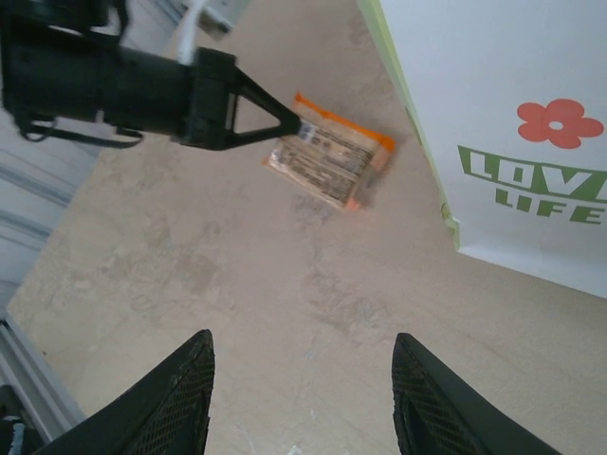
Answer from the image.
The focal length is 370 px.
**which of the point at (182, 333) and the point at (445, 389) does the camera see from farther away**
the point at (182, 333)

**What's the distance between the point at (360, 414) and the point at (445, 389), in mm?**
226 mm

**Checking: how far is the point at (205, 84) from my camera right now, in mm?**
252 mm

**Is the point at (491, 203) farther from the camera than the point at (418, 111), or is it the other way around?**
the point at (491, 203)

**how far away is the point at (182, 333) from the point at (205, 84)
Report lengths in mm.**
259 mm

**Is the point at (506, 161) out past 380 mm from the camera?**
no

